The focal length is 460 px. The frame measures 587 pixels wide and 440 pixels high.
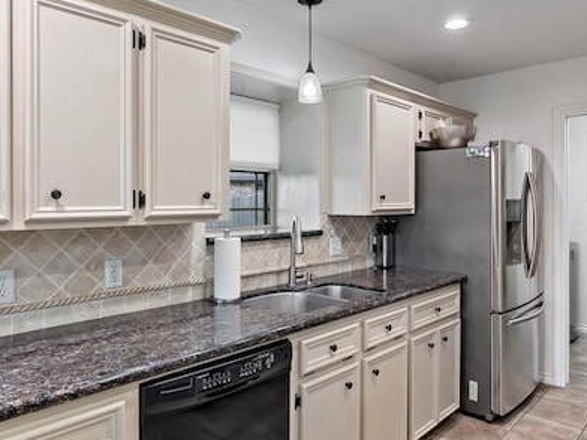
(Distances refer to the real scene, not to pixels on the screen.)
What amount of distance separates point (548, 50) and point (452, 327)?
213 centimetres

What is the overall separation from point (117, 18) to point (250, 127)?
123 centimetres

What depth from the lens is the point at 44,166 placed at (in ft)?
5.16

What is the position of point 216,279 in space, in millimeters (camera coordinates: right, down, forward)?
(-381, 291, 2328)

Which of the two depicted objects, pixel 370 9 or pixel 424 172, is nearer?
pixel 370 9

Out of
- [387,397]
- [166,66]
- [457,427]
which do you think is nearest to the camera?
[166,66]

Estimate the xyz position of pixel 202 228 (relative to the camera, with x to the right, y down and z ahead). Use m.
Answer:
(-0.46, 0.04, 2.39)

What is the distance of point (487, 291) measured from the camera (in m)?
3.00

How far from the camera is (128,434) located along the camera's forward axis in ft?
4.75

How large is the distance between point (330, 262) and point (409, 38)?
1.62 m

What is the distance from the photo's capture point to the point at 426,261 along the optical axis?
10.8ft

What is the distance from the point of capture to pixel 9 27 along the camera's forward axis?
1480mm

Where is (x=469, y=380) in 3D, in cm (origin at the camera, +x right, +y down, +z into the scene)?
(118, 107, 310)

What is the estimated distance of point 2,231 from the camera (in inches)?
63.5

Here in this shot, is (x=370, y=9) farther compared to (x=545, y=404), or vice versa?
(x=545, y=404)

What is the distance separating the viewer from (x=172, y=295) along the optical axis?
226cm

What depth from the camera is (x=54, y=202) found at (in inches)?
63.3

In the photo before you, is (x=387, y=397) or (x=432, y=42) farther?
(x=432, y=42)

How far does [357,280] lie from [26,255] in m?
1.85

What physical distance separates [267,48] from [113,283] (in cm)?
157

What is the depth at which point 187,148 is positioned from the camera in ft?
6.39

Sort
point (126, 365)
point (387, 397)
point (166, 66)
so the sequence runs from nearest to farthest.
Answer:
point (126, 365)
point (166, 66)
point (387, 397)

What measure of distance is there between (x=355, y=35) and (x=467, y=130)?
105cm
